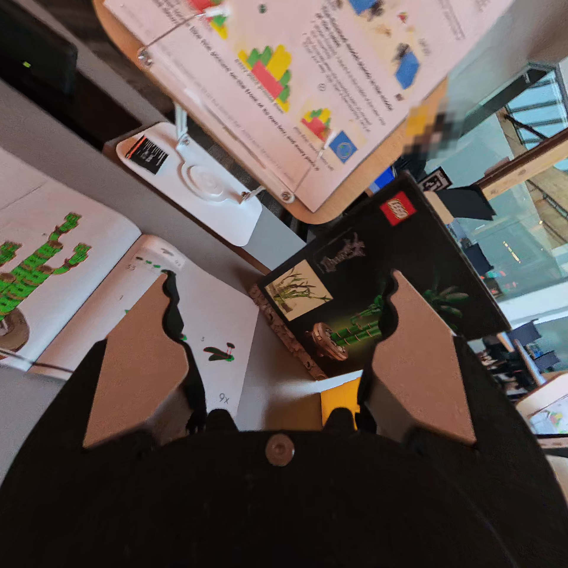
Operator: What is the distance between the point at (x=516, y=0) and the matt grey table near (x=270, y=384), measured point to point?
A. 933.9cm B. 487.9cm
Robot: B
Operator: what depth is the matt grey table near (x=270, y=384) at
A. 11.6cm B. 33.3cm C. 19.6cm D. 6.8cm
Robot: B
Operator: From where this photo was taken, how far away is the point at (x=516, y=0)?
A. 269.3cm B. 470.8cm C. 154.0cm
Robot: A
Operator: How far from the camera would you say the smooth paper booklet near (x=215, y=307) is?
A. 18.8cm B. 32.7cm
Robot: B
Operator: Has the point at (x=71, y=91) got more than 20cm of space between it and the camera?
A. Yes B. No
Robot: A
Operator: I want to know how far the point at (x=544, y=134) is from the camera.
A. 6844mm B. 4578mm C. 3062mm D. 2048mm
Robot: C
